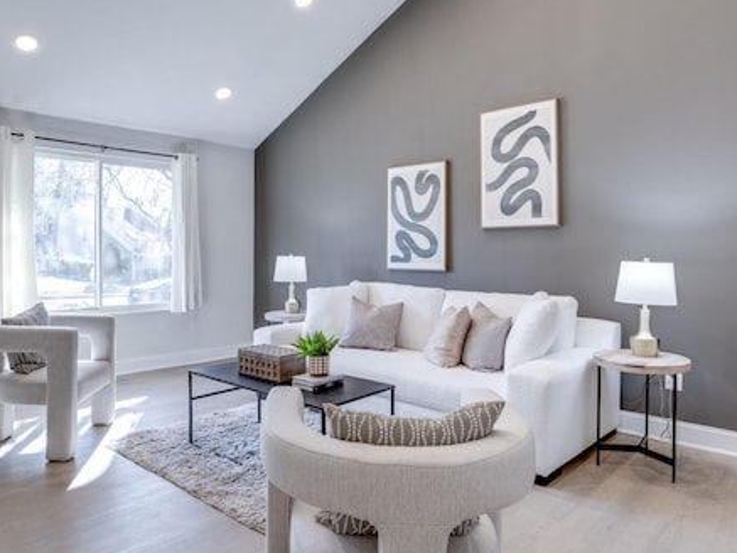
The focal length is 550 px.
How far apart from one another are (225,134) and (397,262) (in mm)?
2404

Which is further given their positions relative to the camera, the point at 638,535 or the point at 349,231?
the point at 349,231

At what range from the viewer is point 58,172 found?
4804 mm

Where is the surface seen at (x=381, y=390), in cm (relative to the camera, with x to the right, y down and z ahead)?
(7, 63, 311)

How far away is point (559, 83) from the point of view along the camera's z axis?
405cm

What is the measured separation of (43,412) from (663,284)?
4261mm

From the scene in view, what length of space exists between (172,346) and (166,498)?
3.15 meters

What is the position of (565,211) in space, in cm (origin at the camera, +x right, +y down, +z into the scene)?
(140, -47, 408)

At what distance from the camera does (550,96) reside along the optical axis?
13.4ft

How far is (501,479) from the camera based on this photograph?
4.43 ft

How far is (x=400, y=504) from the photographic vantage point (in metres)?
1.27

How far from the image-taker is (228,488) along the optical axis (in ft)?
9.12

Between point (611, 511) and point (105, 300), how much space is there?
14.7ft

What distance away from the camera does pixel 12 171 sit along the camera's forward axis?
4.35 m

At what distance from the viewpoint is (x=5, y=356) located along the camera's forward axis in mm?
3342

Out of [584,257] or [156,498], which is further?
[584,257]

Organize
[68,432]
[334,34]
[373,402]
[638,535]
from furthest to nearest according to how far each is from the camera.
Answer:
[334,34]
[373,402]
[68,432]
[638,535]

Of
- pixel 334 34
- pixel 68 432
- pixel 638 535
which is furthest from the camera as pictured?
pixel 334 34

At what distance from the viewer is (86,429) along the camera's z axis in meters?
3.63

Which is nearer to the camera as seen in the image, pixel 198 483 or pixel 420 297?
pixel 198 483

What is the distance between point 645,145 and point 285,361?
270cm

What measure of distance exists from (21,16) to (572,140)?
395 centimetres

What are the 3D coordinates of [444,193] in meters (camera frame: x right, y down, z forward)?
(0.62, -0.70, 4.67)
